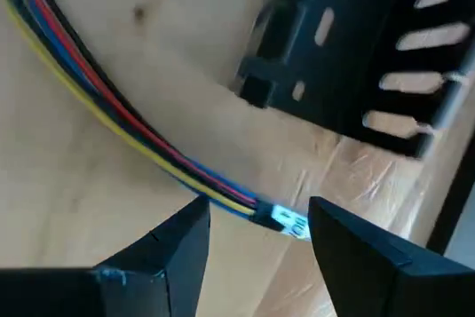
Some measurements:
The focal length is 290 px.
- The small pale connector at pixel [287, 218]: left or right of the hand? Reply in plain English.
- I'm going with right.
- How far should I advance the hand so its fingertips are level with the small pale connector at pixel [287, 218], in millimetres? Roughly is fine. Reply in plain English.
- 12 mm in the pointing direction.
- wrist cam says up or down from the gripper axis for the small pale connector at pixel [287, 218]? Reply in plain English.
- Go down to aim at the small pale connector at pixel [287, 218].
